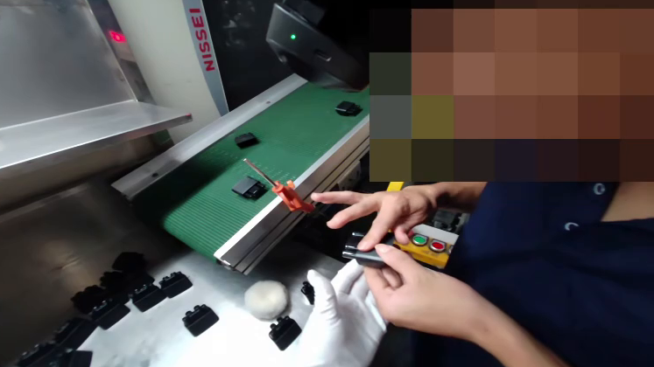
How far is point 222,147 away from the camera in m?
0.683

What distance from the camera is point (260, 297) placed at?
0.530 m

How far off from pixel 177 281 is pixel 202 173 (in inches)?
12.09

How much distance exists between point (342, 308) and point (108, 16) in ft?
2.374

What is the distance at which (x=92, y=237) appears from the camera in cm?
67.6

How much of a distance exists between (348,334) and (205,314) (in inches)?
13.29

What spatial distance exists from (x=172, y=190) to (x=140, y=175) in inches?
3.74

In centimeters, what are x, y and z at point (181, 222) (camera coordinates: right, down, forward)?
(-29.4, 10.4, 54.1)

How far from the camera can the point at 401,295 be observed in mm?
264

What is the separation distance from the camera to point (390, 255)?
0.936 ft

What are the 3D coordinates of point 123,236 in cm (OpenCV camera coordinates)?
(-53.7, 18.7, 69.1)

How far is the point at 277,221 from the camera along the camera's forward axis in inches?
20.24

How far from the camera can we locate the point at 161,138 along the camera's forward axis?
638mm

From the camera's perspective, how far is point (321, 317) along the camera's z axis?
0.292 m

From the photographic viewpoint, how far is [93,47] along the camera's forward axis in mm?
443

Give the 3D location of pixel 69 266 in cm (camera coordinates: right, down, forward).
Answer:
(-59.5, 25.6, 59.8)
